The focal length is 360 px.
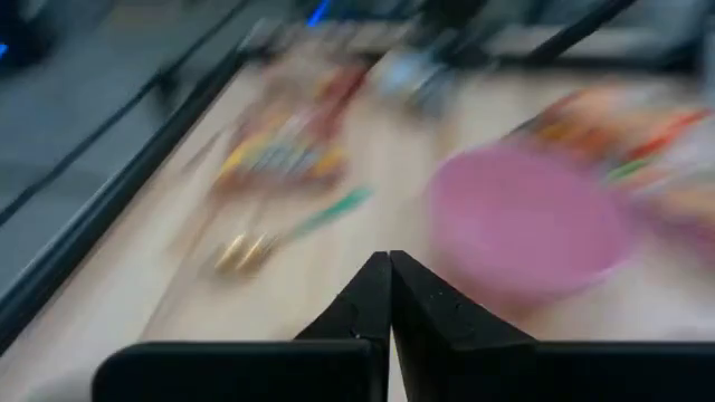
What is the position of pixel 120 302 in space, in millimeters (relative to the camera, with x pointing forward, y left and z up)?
(295, 197, -80)

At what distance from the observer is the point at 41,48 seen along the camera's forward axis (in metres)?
2.806

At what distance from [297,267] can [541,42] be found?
0.537 meters

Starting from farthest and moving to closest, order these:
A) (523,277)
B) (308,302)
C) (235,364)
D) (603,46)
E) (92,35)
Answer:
(92,35) > (603,46) > (308,302) > (523,277) > (235,364)

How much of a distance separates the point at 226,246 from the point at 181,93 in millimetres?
322

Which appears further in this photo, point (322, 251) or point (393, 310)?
point (322, 251)

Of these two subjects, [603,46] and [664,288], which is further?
[603,46]

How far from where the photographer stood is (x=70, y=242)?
32.5cm

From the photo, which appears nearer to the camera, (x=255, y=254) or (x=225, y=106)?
(x=255, y=254)

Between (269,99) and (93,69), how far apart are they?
116.55 inches

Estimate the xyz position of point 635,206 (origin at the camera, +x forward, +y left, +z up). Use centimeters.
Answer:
(33.0, -25.3, -0.1)

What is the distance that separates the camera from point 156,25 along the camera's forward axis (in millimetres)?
3324

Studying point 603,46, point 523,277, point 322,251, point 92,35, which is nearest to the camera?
point 523,277

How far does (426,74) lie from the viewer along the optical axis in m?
0.464

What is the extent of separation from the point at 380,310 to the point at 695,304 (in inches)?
13.55

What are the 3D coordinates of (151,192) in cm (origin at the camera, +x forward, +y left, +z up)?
(39.2, 22.8, 1.3)

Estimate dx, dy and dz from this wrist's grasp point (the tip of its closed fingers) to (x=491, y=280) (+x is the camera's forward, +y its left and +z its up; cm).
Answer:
(15.2, -8.5, -3.6)

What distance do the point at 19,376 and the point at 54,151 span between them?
2.277 meters

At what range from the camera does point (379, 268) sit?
0.298ft

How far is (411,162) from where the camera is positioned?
421 millimetres

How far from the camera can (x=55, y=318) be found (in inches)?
11.22

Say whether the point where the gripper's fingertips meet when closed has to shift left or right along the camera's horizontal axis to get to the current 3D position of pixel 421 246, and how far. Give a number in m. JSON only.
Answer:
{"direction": "right", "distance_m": 0.046}

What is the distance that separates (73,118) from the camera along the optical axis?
2197 millimetres

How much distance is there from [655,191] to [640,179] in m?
0.018

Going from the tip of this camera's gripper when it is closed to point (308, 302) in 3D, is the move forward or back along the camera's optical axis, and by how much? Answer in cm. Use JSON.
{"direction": "forward", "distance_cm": 18.3}

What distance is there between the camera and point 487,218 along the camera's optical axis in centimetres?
33.4

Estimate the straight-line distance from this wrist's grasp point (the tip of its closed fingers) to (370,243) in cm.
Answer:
22.6
